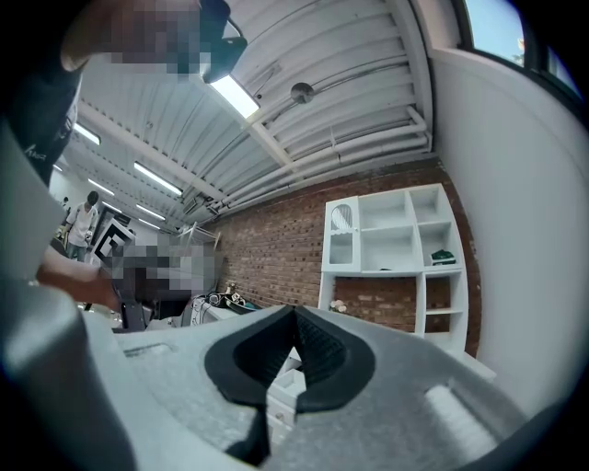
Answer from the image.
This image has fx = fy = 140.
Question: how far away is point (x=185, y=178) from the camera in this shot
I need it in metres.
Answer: The camera sees point (x=185, y=178) at a depth of 2.430 metres.

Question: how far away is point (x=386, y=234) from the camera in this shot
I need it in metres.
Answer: The camera sees point (x=386, y=234) at a depth of 1.019 metres.

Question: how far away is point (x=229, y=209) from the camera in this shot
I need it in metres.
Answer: The camera sees point (x=229, y=209) at a depth of 2.898 metres.

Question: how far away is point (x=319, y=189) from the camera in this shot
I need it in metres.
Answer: The camera sees point (x=319, y=189) at a depth of 1.935 metres.

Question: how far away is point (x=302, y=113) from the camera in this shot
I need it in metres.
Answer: The camera sees point (x=302, y=113) at a depth of 1.386 metres.

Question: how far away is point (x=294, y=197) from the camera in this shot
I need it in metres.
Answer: The camera sees point (x=294, y=197) at a depth of 2.164 metres.

